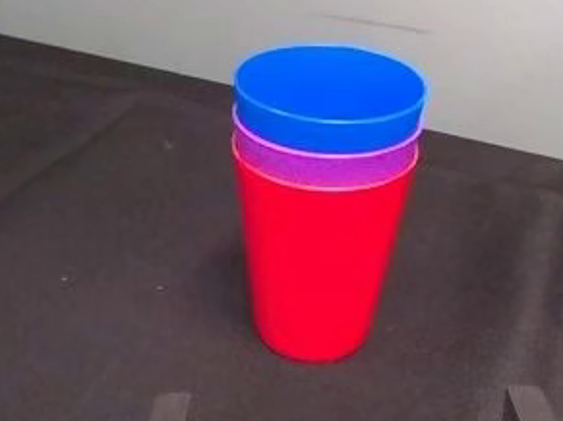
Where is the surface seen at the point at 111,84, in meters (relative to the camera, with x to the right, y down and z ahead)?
(-0.109, -0.082, 0.490)

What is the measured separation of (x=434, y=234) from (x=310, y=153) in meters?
0.15

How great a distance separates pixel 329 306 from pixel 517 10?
0.50m

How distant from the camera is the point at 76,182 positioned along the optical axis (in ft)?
1.27

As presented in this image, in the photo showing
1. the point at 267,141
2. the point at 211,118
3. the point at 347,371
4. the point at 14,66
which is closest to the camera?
the point at 267,141

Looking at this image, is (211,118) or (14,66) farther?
(14,66)

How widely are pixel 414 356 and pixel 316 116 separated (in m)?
0.10

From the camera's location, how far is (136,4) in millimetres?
840

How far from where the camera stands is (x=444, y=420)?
266 millimetres

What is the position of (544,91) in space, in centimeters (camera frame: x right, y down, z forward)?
(24.6, -11.2, 70.3)

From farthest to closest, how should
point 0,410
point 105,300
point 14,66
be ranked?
point 14,66 → point 105,300 → point 0,410

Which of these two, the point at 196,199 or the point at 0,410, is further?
the point at 196,199

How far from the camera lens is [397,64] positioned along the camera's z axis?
26.1 centimetres

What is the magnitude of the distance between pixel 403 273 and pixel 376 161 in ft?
0.37

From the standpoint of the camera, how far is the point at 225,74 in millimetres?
838

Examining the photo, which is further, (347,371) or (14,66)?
(14,66)

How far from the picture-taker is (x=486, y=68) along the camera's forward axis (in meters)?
0.71

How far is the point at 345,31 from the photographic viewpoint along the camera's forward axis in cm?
75.6

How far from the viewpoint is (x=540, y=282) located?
0.33 metres

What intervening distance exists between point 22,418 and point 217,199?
0.502 ft

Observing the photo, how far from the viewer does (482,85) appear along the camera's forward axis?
72.5 cm

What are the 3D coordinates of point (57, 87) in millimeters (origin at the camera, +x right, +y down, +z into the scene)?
(-142, -78, 485)

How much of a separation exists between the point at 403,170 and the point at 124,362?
124 mm
